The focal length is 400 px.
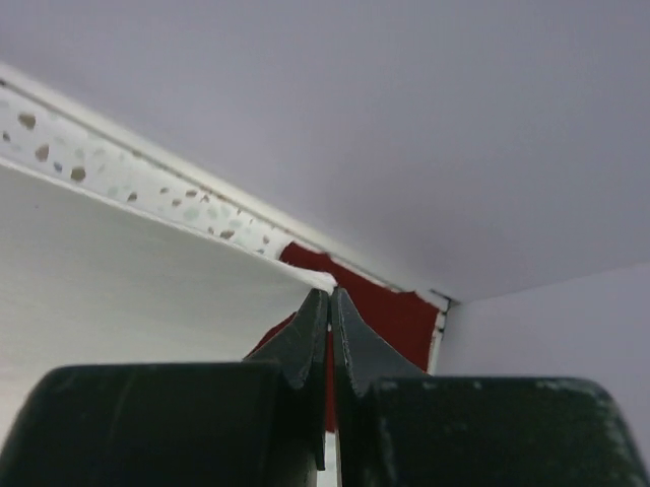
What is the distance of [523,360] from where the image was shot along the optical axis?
0.526m

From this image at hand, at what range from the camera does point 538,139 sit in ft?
1.118

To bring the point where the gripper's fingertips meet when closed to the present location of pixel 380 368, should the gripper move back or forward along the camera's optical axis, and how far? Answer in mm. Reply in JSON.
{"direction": "back", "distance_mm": 71}

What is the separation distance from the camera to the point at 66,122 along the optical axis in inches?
17.91

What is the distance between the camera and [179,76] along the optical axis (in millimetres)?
392

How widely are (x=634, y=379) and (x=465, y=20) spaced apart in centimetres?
38.6

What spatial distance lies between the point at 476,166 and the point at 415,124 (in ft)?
0.252

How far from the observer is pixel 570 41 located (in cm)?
26.5

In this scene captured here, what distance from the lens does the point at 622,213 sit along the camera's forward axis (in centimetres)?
38.8

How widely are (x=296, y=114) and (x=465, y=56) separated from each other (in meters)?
0.168

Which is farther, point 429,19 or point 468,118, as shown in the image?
point 468,118

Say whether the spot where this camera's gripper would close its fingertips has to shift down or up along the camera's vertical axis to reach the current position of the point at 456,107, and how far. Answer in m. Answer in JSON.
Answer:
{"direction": "up", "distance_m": 0.139}

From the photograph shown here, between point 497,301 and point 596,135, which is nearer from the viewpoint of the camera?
point 596,135

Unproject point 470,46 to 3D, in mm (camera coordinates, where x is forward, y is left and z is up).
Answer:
(287, -100, 148)

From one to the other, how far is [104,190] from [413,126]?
351mm

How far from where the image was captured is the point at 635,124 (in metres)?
0.304

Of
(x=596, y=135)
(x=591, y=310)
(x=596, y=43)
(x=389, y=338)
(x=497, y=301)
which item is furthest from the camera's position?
(x=497, y=301)

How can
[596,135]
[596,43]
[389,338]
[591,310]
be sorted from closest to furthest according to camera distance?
1. [596,43]
2. [596,135]
3. [591,310]
4. [389,338]

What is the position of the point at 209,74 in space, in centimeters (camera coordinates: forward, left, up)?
(38.0, 11.8, 16.8)

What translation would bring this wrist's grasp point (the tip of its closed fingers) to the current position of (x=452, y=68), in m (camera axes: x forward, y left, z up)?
(0.158, -0.094, 0.158)

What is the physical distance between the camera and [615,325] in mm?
444

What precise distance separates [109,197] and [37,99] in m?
0.137

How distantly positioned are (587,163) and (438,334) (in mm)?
371

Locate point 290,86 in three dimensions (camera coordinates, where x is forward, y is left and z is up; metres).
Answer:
(0.366, 0.039, 0.150)

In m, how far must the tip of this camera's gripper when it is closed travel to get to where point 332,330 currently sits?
0.044

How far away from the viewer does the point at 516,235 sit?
46.8 cm

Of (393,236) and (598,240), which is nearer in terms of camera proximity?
(598,240)
